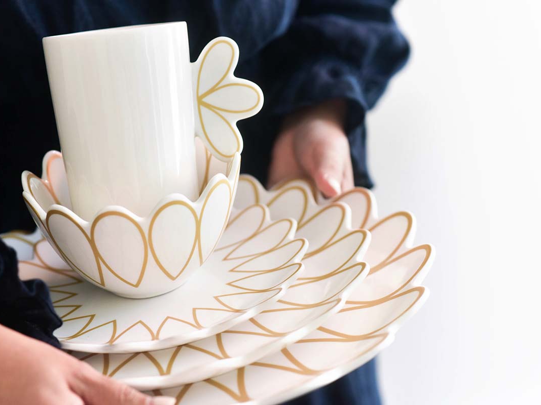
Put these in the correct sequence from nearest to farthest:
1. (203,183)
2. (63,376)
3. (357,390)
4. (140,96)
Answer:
(63,376)
(140,96)
(203,183)
(357,390)

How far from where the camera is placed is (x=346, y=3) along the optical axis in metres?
0.57

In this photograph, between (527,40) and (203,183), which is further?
(527,40)

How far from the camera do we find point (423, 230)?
812 mm

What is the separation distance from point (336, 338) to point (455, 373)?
0.66 meters

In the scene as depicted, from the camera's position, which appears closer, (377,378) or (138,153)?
(138,153)

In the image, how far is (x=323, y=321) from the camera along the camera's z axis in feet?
0.89

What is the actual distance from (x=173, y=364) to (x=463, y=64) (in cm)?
69

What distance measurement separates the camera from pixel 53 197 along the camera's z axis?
1.19 feet

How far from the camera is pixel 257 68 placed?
1.84ft

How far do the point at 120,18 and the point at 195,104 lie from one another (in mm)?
136

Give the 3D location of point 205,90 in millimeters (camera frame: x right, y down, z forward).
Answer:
(-42, -73, 335)

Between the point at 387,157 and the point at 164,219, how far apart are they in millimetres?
573

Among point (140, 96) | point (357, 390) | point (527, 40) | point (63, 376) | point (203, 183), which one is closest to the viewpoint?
point (63, 376)

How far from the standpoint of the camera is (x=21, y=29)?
388 mm

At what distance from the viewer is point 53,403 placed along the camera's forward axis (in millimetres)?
223

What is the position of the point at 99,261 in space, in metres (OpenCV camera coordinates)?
(-0.10, 0.03, 0.30)

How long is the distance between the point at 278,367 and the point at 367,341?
0.05 metres

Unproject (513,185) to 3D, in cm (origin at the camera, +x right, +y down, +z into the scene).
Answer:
(37, -3, 79)

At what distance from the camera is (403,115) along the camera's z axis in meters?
0.80

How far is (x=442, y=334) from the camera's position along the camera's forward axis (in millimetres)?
843

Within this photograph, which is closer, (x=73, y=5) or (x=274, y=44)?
(x=73, y=5)

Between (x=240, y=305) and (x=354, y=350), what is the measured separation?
70 mm
